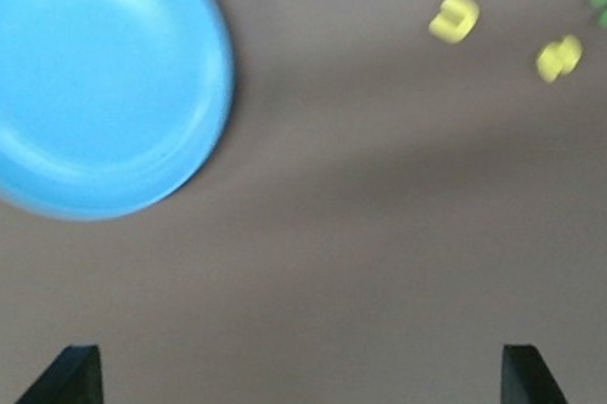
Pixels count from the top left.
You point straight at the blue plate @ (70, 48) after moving 6.6 in left and 2.9 in up.
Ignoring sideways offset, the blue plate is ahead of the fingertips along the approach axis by 11.0 in.
